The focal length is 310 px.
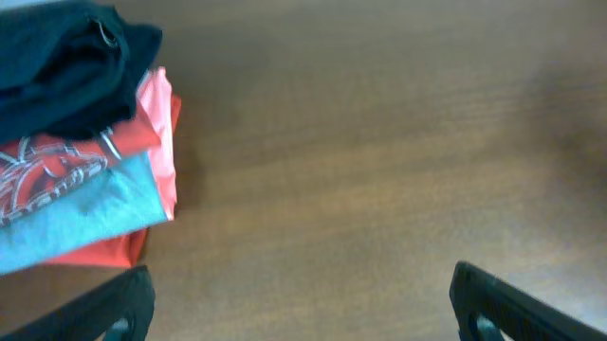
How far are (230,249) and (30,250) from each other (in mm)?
170

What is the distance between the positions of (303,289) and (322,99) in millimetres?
232

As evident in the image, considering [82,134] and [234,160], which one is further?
[234,160]

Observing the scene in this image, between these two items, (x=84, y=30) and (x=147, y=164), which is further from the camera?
(x=147, y=164)

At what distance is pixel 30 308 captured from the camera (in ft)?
1.013

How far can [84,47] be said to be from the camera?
25.1 cm

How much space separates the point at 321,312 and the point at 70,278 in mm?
264

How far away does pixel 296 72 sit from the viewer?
426 mm

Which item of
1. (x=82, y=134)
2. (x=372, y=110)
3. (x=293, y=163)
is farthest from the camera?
(x=372, y=110)

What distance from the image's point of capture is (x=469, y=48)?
16.56 inches

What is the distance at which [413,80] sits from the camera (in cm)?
40.3

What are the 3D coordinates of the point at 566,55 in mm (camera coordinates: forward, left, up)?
(402, -346, 153)

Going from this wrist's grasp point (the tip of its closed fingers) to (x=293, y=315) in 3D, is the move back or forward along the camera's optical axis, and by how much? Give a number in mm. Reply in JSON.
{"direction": "forward", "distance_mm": 193}

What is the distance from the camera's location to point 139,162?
313 millimetres

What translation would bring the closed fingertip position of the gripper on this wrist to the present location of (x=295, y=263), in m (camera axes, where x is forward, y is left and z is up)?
(0.214, 0.008, -0.060)

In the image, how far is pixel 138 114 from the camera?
0.946 feet

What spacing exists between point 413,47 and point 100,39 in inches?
14.65

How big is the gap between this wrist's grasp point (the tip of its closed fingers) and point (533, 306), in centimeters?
5.9

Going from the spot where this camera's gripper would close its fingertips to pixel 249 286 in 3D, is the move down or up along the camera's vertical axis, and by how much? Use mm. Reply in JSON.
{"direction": "down", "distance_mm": 80}

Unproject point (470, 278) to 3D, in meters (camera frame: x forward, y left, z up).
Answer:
(0.085, -0.046, -0.030)

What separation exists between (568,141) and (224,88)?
426mm

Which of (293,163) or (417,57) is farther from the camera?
(417,57)

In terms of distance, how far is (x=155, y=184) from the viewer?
1.012ft

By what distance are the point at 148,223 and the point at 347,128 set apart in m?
0.242

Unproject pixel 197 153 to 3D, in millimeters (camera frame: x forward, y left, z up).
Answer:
(378, 131, 21)

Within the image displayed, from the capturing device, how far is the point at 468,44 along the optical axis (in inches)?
16.71

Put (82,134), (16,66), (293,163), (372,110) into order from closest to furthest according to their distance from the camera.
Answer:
(16,66) → (82,134) → (293,163) → (372,110)
